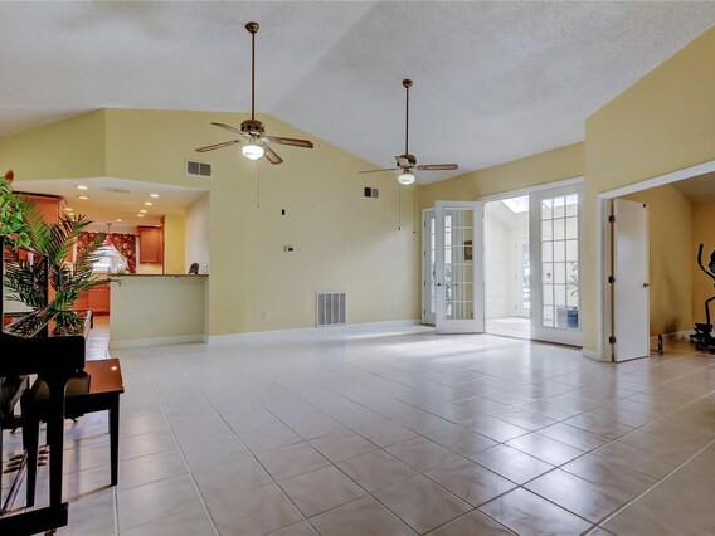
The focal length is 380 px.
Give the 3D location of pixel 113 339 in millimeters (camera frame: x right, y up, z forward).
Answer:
(-3608, -1052, 5498)

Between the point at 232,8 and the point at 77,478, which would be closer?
the point at 77,478

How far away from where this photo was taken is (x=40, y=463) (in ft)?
6.95

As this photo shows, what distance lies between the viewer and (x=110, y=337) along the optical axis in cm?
546

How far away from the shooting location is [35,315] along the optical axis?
196 cm

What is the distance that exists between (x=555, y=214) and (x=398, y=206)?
299cm

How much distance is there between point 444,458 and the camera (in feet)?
7.59

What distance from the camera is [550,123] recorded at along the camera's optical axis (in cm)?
535

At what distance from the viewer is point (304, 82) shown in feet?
17.2

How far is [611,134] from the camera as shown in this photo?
15.6ft

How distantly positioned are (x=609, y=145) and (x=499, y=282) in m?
5.68

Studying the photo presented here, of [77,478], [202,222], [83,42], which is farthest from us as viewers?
[202,222]

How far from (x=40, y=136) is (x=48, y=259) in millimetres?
3781

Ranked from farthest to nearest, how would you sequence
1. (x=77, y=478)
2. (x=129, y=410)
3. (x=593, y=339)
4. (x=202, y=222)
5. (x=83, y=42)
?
1. (x=202, y=222)
2. (x=593, y=339)
3. (x=83, y=42)
4. (x=129, y=410)
5. (x=77, y=478)

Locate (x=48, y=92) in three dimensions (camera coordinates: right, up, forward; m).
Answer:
(-3.68, 2.09, 4.38)

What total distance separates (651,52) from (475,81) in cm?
169

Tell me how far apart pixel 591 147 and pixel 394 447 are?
15.4ft

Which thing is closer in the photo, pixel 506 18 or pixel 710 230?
pixel 506 18

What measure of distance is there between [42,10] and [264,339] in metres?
4.74

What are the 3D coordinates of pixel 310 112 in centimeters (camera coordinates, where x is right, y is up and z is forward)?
(-77, 249, 610)

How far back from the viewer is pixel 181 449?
2396 millimetres

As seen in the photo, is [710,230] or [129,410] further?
[710,230]

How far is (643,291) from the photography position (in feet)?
17.2
